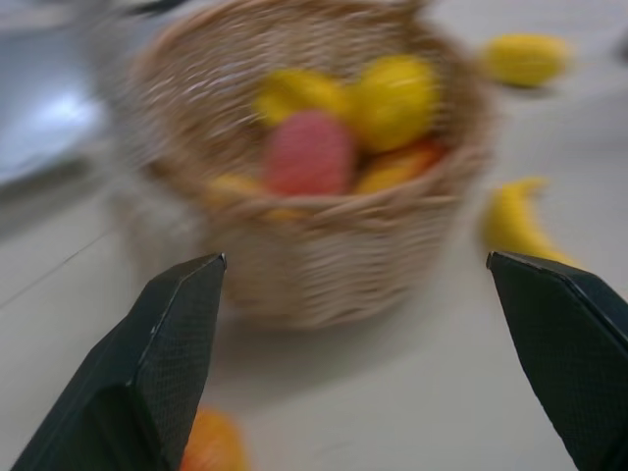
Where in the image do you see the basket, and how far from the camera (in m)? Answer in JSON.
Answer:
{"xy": [314, 245], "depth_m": 0.155}

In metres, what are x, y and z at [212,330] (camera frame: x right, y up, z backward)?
(-0.023, -0.021, -0.089)

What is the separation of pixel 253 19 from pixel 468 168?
0.618 feet

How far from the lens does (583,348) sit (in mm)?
67

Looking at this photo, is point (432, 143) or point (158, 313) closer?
point (158, 313)

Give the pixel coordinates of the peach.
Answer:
(212, 446)

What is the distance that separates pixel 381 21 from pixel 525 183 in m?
0.16

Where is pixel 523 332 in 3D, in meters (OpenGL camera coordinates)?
(0.047, -0.021, -0.085)

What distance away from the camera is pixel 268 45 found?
28.4 cm

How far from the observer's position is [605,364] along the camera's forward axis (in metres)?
0.06

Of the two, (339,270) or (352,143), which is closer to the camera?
(339,270)

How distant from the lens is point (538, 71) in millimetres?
370

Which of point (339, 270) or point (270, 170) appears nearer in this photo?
point (339, 270)

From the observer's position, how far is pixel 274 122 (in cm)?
28.5

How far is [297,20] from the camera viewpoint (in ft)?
0.90

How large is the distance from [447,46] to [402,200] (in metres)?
0.15

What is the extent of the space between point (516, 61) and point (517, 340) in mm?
379

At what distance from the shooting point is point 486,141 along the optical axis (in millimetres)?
181

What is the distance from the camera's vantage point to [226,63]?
272 millimetres
